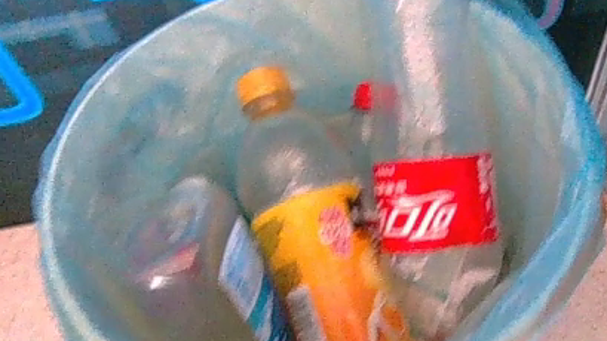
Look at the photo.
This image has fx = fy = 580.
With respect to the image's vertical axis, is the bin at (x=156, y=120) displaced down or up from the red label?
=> Up
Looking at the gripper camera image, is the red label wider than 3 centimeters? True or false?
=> True
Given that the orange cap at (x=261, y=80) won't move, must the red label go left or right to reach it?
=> Left
